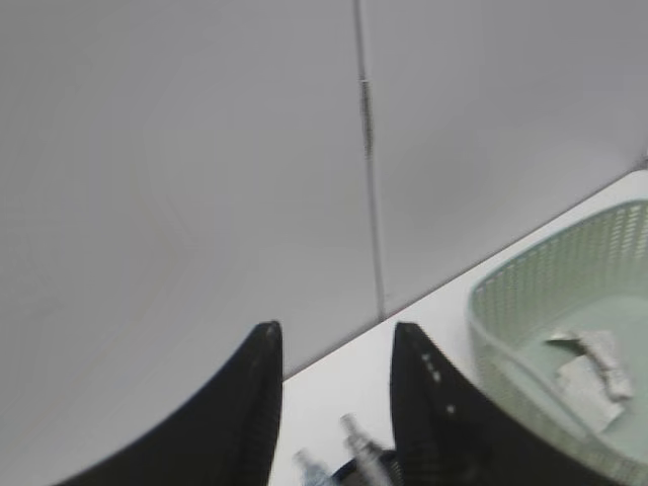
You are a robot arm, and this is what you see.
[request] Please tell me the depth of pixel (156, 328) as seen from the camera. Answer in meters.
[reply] 0.303
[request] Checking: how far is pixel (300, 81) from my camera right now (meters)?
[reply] 0.276
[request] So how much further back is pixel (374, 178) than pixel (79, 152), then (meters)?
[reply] 0.115
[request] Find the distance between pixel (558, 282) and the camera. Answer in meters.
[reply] 0.398
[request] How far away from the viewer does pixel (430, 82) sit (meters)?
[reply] 0.332
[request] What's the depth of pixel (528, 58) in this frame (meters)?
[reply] 0.377
